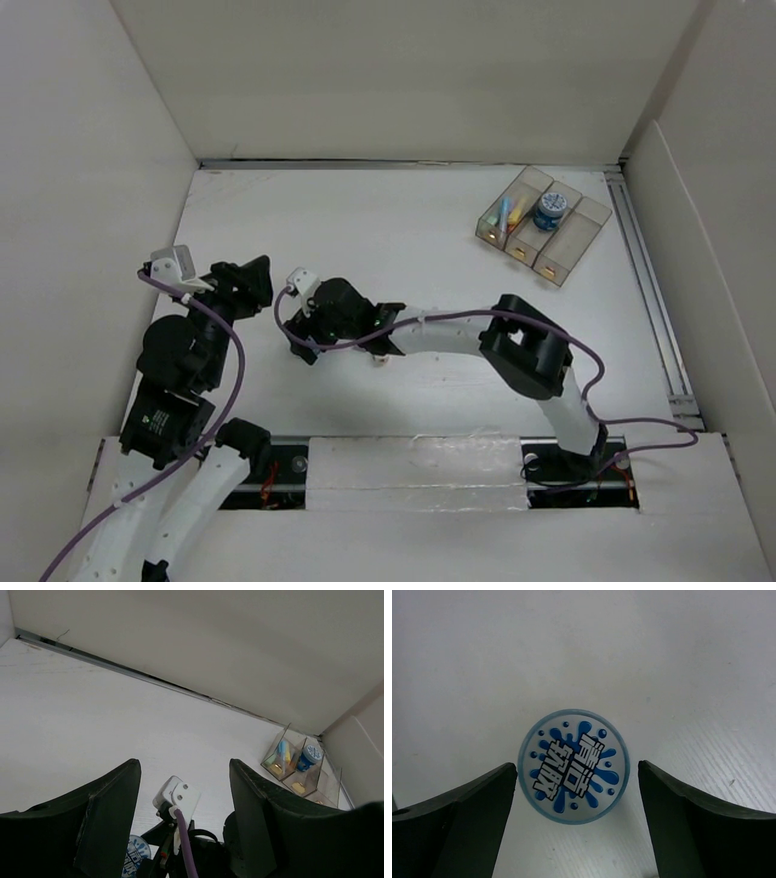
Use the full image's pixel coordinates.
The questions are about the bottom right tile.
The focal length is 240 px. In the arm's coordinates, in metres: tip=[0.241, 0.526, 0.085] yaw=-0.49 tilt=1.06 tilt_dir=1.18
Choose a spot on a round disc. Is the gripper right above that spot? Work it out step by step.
Round disc: pixel (575, 765)
Going straight down, the gripper lands at: (576, 766)
Gap right in the image ≈ 0.003 m
Gap up in the image ≈ -0.001 m
Image right, in the arm's axes = (cos(yaw), sin(yaw)) = (cos(-0.49), sin(-0.49)) = (0.882, -0.471)
Image up, in the arm's axes = (-sin(yaw), cos(yaw)) = (0.471, 0.882)
Move = gap right × image right + gap up × image up = 0.003 × (0.882, -0.471) + (-0.001) × (0.471, 0.882) = (0.002, -0.002) m
New position = tip + move = (0.241, 0.526) + (0.002, -0.002) = (0.243, 0.524) m
Distance to move = √(0.002² + (-0.002)²) = 0.003 m
Lined up (within 0.02 m)? 0.003 < 0.02, so yes
